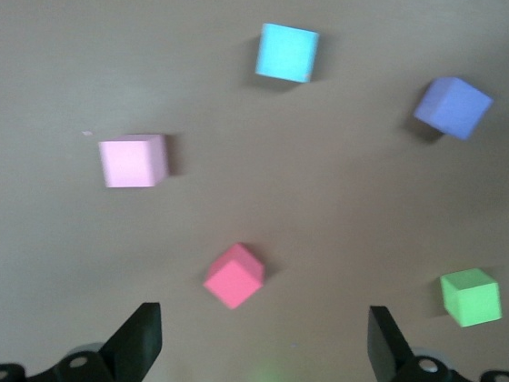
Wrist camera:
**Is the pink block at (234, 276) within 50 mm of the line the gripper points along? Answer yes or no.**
no

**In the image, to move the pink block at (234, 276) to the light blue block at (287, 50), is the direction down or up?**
up

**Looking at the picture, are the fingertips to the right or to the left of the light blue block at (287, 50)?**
left

